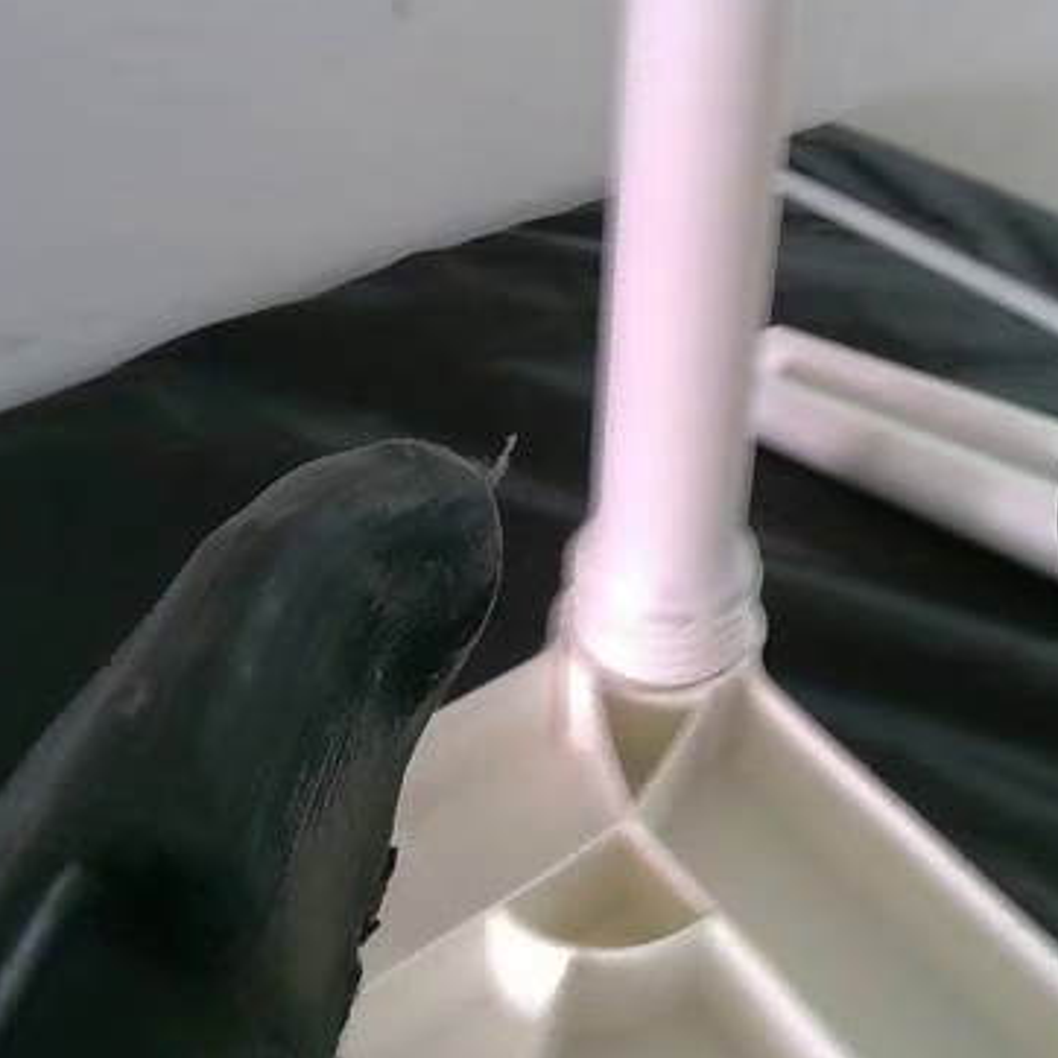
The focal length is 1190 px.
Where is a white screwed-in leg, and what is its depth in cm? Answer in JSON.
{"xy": [661, 609], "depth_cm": 29.7}
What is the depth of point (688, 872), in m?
0.313
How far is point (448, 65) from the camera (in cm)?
52.7
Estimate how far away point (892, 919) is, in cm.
30.2
